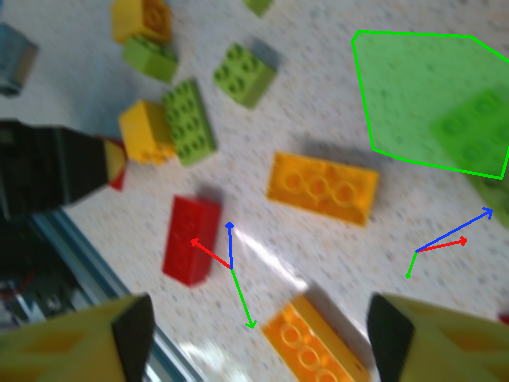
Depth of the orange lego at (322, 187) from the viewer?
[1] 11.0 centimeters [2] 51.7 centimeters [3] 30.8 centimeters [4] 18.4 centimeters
[4]
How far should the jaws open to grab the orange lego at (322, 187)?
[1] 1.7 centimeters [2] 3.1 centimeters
[2]
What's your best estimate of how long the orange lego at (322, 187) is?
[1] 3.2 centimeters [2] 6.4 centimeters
[2]
